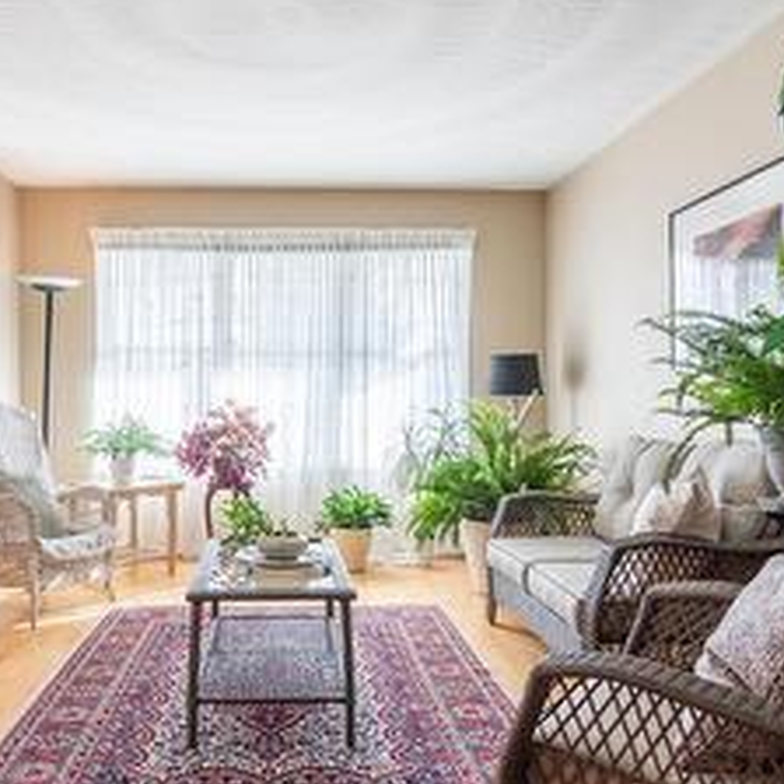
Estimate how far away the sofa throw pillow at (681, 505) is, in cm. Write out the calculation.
Edges: (632, 518), (720, 517)
Real size ≈ 28.8 cm
Size in the image = √((720 − 632)² + (518 − 517)²) = 88 px
Focal length ≈ 860 px
Depth = focal length × real size ÷ size in the image = 860 × 28.8 ÷ 88 = 281.5 cm
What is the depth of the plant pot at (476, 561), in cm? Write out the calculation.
Edges: (481, 521), (475, 592)
Real size ≈ 37.2 cm
Size in the image = √((481 − 475)² + (592 − 521)²) = 71 px
Depth = focal length × real size ÷ size in the image = 860 × 37.2 ÷ 71 = 450.6 cm
